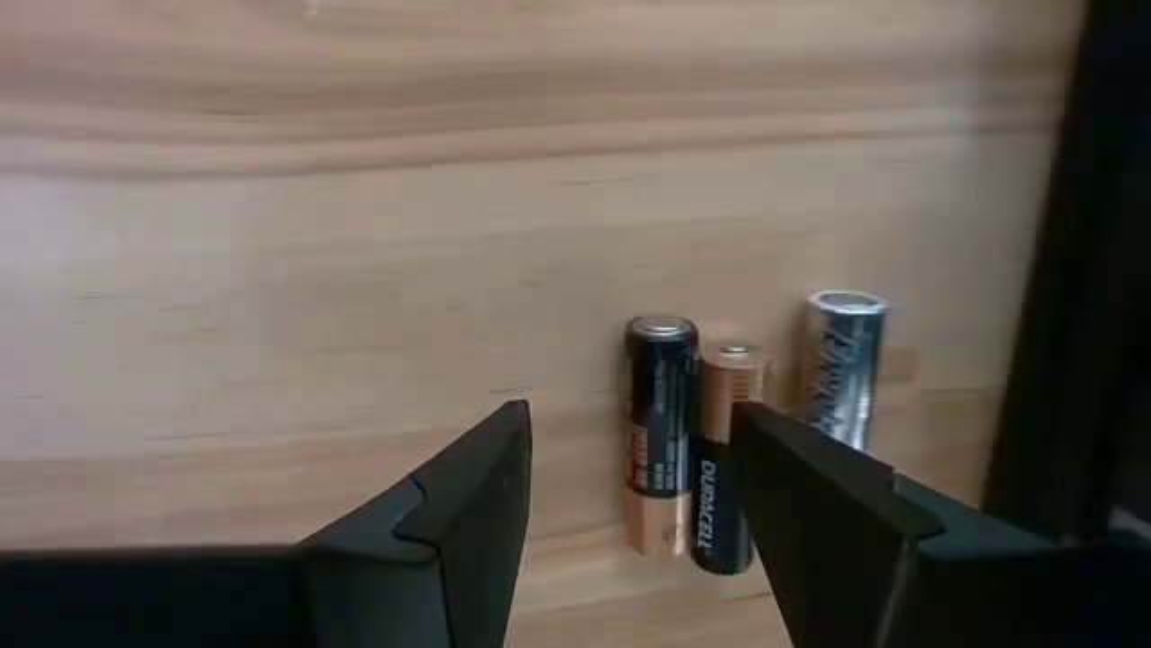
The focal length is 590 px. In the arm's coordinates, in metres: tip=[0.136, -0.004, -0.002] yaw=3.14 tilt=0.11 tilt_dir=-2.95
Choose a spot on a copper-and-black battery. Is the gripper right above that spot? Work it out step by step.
Copper-and-black battery: pixel (732, 375)
Spot straight below the gripper: (640, 412)
Offset right in the image ≈ 0.017 m
Offset up in the image ≈ 0.008 m
Image right, in the arm's axes = (cos(yaw), sin(yaw)) = (cos(3.14), sin(3.14)) = (-1.000, 0.002)
Image up, in the arm's axes = (-sin(yaw), cos(yaw)) = (-0.002, -1.000)
Move = offset right × image right + offset up × image up = 0.017 × (-1.000, 0.002) + 0.008 × (-0.002, -1.000) = (-0.017, -0.008) m
Goal = tip + move = (0.136, -0.004) + (-0.017, -0.008) = (0.119, -0.012) m
Distance to move = √((-0.017)² + (-0.008)²) = 0.019 m
Lined up (within 0.02 m)? 0.019 < 0.02, so yes
